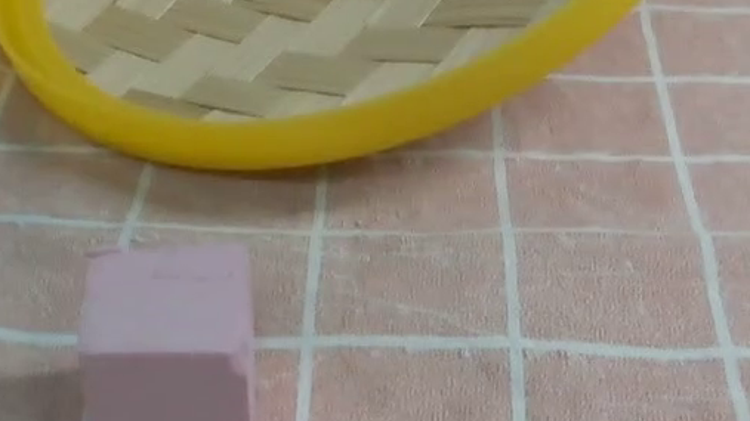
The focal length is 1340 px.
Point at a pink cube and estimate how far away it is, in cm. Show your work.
Location: (169, 294)
Edges: (82, 358), (253, 358)
Span in the image = 253 − 82 = 171 px
True span ≈ 3.4 cm
Depth = focal length × true span / span in the image = 1340 × 3.4 / 171 = 26.6 cm
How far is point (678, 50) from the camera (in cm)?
40.8
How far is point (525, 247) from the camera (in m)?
0.336
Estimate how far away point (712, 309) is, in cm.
32.1
